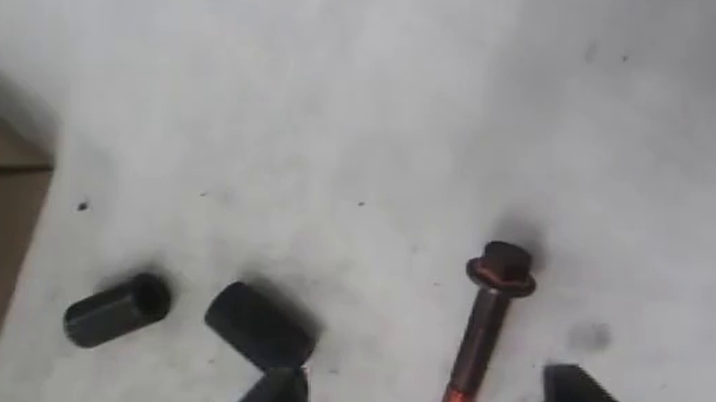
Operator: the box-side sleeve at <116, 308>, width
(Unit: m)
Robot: About 0.017 meters, judging by the image.
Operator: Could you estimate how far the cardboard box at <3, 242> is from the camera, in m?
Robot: 0.250 meters.
